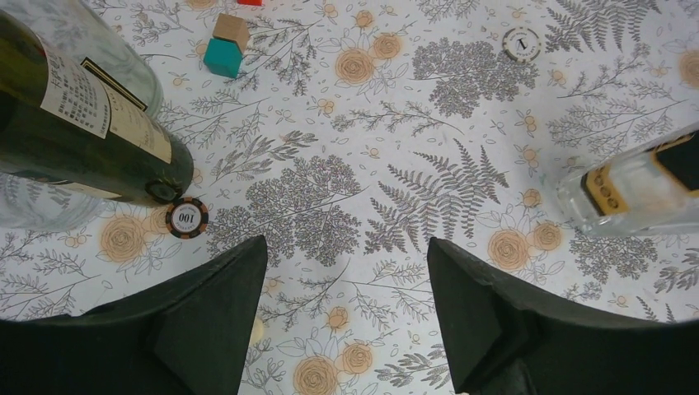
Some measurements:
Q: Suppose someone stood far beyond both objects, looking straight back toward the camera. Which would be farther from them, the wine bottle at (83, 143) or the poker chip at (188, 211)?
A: the wine bottle
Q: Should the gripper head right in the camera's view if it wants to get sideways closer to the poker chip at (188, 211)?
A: no
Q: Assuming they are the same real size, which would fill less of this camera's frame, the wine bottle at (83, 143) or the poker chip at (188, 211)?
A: the poker chip
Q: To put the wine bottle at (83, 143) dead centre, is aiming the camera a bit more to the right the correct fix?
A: no
